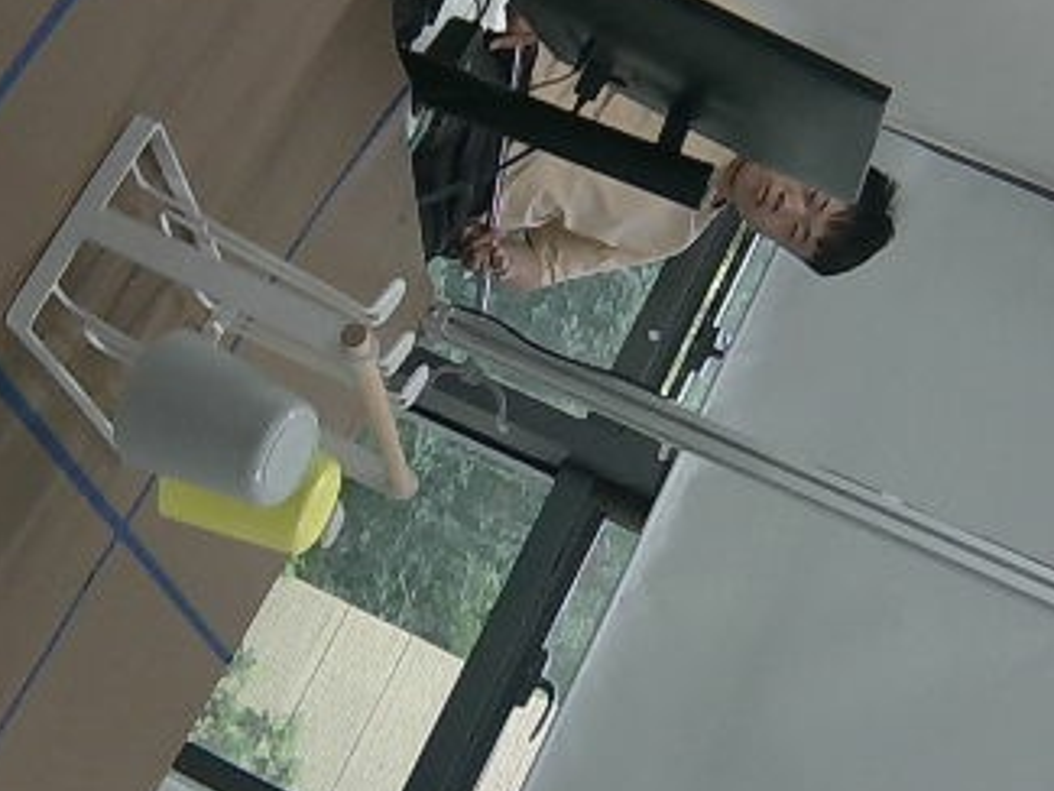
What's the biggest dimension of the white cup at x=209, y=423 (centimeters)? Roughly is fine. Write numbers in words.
Ten centimetres
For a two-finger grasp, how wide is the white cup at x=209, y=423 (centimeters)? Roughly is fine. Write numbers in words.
Six centimetres
